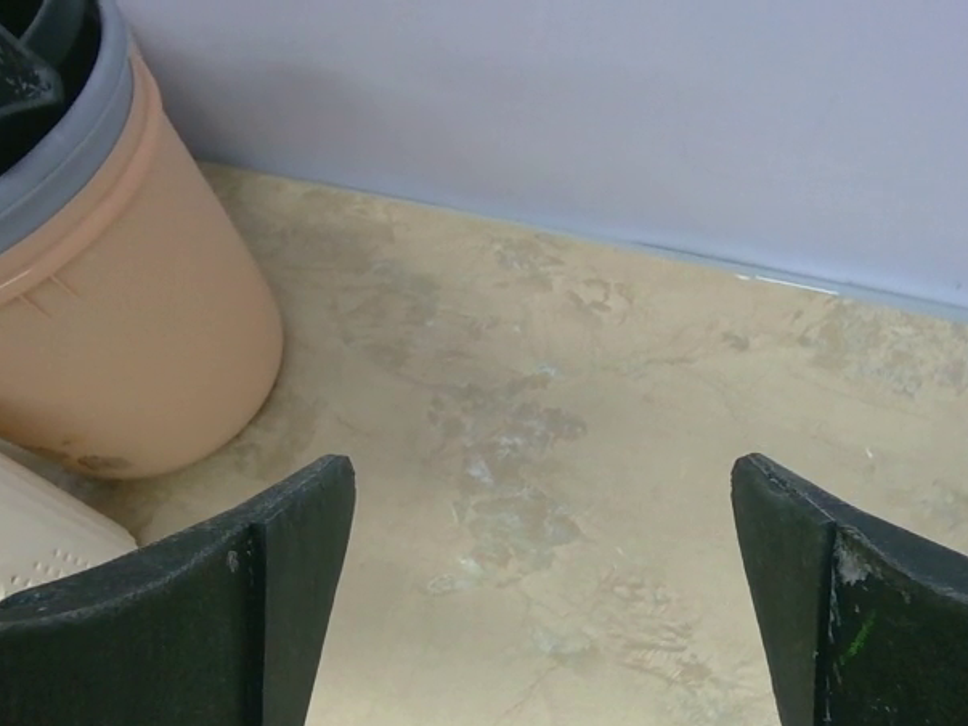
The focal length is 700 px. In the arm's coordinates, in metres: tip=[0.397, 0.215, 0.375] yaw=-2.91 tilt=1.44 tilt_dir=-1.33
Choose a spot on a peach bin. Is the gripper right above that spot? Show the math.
Peach bin: at (95, 305)
Spot straight below the gripper: (573, 700)
Offset right in the picture ~ -0.241 m
Offset up in the picture ~ 0.161 m
Picture right, in the arm's axes = (cos(yaw), sin(yaw)) = (cos(-2.91), sin(-2.91)) = (-0.973, -0.230)
Picture up, in the arm's axes = (-sin(yaw), cos(yaw)) = (0.230, -0.973)
Move = offset right * picture right + offset up * picture up = -0.241 * (-0.973, -0.230) + 0.161 * (0.230, -0.973) = (0.272, -0.101) m
Goal = tip + move = (0.397, 0.215) + (0.272, -0.101) = (0.669, 0.114) m
Length of the move = sqrt(0.272**2 + (-0.101)**2) = 0.290 m
Lined up (within 0.02 m)? 0.290 >= 0.02, so no
